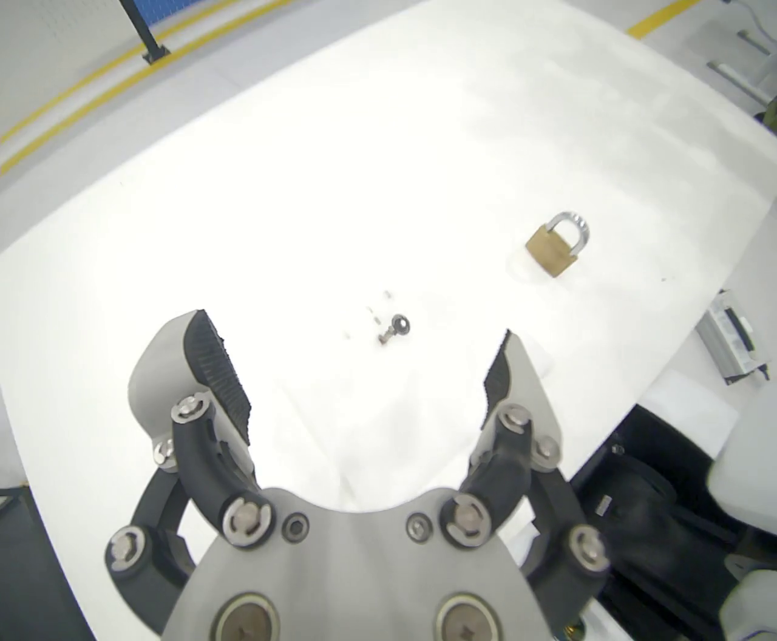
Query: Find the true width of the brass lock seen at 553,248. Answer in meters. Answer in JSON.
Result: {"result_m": 0.055}
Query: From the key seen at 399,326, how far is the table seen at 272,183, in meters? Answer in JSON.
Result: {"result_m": 0.232}
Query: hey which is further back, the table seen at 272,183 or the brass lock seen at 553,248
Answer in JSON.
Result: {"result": "table"}
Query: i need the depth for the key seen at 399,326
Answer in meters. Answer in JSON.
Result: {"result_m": 0.272}
